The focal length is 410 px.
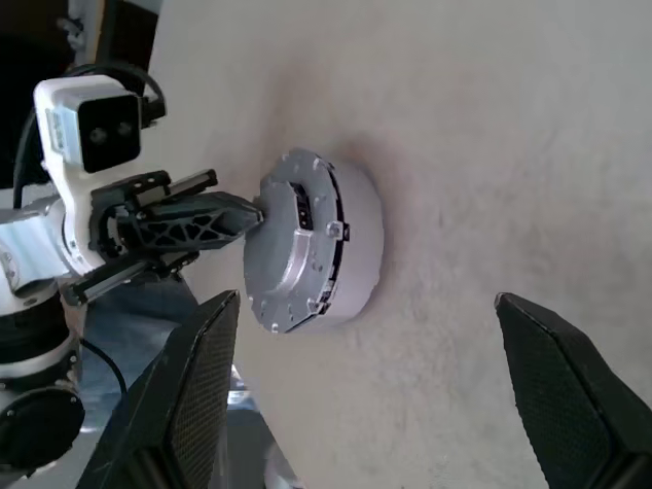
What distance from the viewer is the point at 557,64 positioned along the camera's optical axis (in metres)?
0.141

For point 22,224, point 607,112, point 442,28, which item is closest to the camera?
point 607,112

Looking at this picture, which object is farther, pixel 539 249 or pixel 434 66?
pixel 434 66

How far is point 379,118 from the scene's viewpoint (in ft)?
0.684

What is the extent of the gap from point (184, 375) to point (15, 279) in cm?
27.7

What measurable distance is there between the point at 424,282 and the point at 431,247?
1.6cm

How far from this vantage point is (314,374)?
0.227 meters

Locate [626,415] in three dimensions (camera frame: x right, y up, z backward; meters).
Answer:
(0.047, -0.027, -0.064)

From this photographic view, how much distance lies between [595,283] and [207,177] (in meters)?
0.207

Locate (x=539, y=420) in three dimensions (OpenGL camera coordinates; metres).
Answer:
(0.042, -0.035, -0.080)

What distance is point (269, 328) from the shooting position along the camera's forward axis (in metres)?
0.204

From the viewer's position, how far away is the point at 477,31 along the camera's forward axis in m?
0.168

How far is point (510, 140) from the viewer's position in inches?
6.02

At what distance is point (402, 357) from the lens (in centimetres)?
18.3

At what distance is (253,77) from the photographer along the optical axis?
1.073 ft

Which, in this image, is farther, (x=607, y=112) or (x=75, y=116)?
(x=75, y=116)

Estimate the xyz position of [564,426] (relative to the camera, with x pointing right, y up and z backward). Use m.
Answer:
(0.042, -0.032, -0.072)

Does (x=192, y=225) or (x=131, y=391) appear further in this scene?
(x=192, y=225)

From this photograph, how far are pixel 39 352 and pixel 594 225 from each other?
1.159 feet

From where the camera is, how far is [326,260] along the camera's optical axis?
181mm

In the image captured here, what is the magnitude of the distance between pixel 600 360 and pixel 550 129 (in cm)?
9.6

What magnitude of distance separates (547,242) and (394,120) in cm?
9.6

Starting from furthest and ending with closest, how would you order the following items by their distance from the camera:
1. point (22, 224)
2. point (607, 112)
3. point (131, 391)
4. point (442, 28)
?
point (22, 224) > point (442, 28) > point (607, 112) > point (131, 391)
